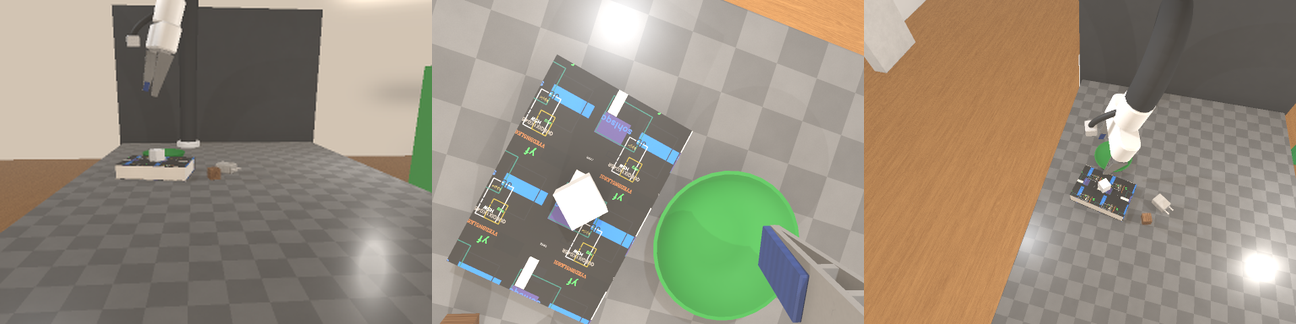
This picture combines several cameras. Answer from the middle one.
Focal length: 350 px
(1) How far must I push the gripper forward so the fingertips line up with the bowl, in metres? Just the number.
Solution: 0.187
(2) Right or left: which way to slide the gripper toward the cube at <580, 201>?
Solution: left
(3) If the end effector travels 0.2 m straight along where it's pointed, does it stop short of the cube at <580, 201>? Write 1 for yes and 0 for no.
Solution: 0
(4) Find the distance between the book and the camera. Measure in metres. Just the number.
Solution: 0.268
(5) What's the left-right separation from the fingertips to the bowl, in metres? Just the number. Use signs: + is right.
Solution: 0.095
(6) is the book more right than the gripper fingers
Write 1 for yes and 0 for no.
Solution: 0
